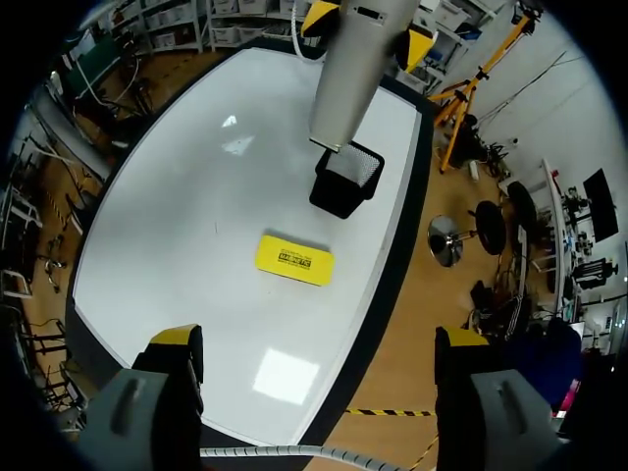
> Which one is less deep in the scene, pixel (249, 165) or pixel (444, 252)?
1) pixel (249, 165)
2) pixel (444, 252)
1) pixel (249, 165)
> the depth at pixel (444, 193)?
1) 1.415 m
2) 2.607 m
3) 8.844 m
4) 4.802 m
1) 1.415 m
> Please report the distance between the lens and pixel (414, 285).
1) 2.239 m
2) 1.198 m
2) 1.198 m
